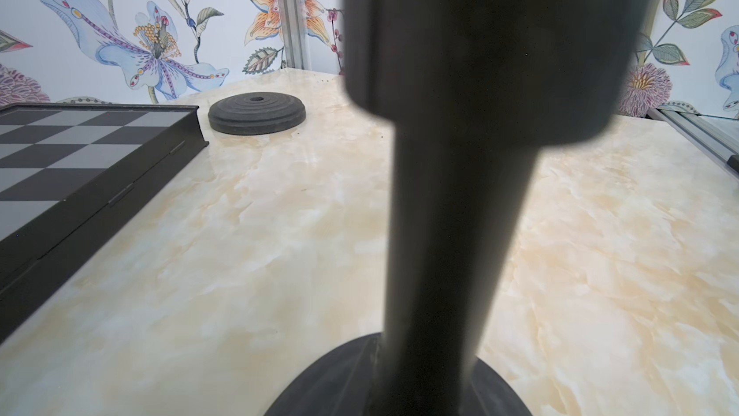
the disc at (x=251, y=114) in-plane fingertip correction	Left 185 millimetres, up 3 millimetres.
required lateral move for the chessboard at (x=83, y=163)	Left.
remaining stroke from the fingertips to the disc at (x=251, y=114)	283 millimetres.
lens-to-chessboard at (x=83, y=163) distance	196 millimetres.
